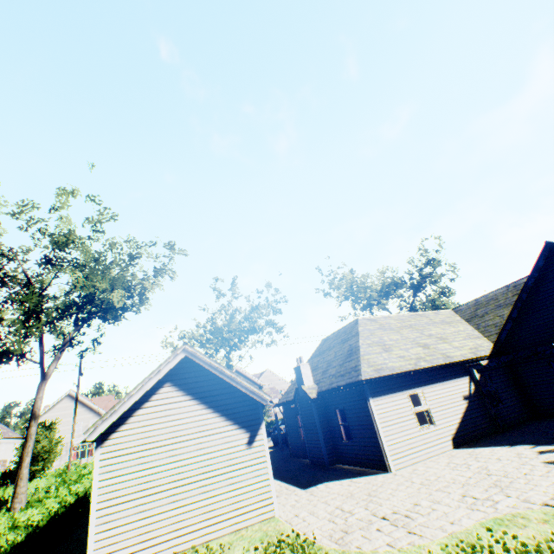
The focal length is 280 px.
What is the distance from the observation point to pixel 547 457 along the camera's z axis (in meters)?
8.80

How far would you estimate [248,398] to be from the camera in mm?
10250

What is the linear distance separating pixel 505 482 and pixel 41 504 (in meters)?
16.9

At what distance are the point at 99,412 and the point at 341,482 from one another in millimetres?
49472

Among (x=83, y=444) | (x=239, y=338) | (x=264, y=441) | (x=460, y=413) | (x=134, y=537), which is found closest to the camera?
(x=134, y=537)

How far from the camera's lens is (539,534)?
16.8 feet

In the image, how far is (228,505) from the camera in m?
8.58

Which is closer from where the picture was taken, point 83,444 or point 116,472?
point 116,472

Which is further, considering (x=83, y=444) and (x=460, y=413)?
(x=83, y=444)

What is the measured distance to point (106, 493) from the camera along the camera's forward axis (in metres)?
7.79

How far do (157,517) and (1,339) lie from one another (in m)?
21.2

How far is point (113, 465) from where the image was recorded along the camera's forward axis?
8125 millimetres

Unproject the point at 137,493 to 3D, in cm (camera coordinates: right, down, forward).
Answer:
(-404, 627, 801)

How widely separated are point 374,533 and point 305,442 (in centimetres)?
1011

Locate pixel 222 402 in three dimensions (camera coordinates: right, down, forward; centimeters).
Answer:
(-193, 447, 991)

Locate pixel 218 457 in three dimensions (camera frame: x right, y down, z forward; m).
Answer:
(-1.92, 5.92, 9.09)

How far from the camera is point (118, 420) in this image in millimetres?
8656

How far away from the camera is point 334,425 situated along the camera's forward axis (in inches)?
563

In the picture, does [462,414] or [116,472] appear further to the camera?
[462,414]

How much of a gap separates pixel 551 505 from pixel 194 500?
29.4 ft

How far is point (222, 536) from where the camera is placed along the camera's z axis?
8.20 meters

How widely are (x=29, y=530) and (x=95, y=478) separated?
179 inches

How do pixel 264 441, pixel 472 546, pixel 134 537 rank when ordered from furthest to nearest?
pixel 264 441 → pixel 134 537 → pixel 472 546
